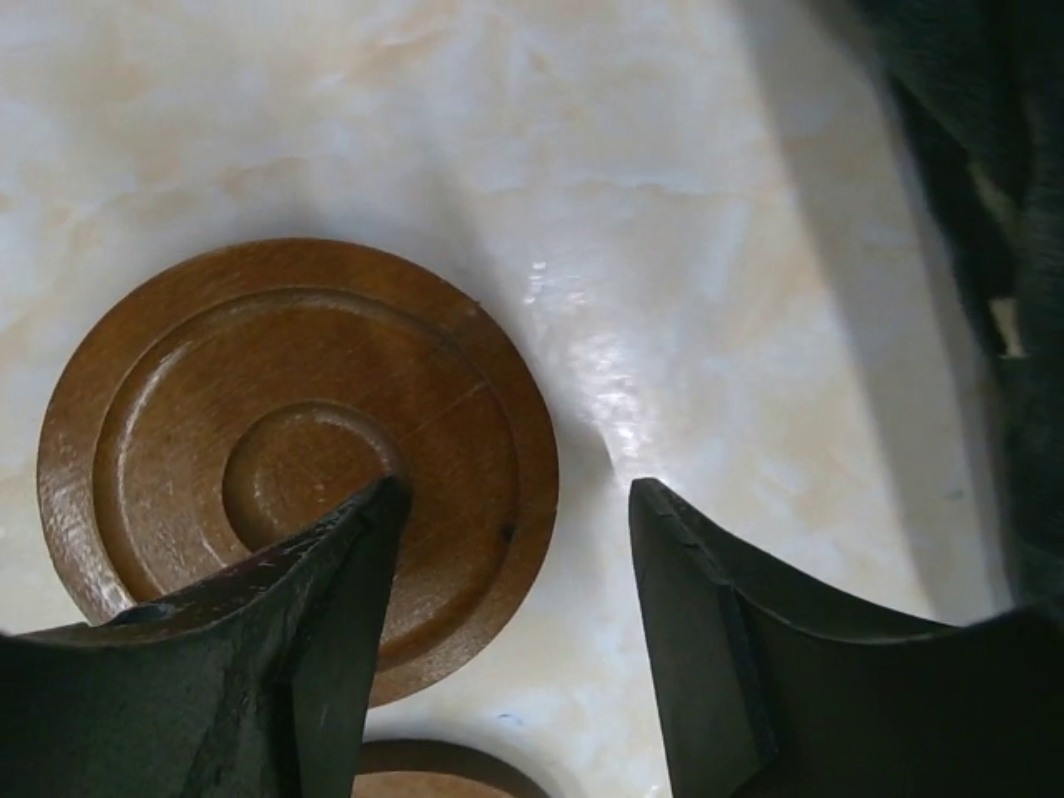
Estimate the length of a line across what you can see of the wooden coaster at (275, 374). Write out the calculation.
Physical size ≈ 10.6 cm
Edge pixels: (59, 383), (551, 530)
Size in the image = sqrt((551 - 59)^2 + (530 - 383)^2) = 513 px
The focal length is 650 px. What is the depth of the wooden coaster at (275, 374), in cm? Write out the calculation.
Depth = focal length * physical size / size in the image = 650 * 10.6 / 513 = 13.4 cm
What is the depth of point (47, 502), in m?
0.130
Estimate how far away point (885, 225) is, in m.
0.164
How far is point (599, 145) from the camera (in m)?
0.148
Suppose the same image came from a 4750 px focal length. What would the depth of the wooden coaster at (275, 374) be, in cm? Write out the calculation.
Depth = focal length * physical size / size in the image = 4750 * 10.6 / 513 = 98.1 cm
